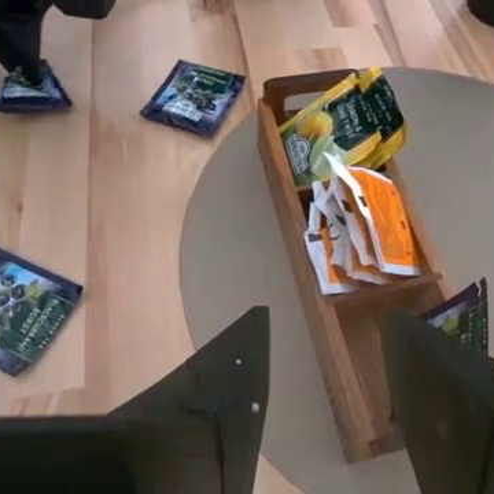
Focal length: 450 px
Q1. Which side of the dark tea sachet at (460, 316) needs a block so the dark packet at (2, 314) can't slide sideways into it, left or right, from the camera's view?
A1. left

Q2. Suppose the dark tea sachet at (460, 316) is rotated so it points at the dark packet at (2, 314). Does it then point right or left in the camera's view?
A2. left

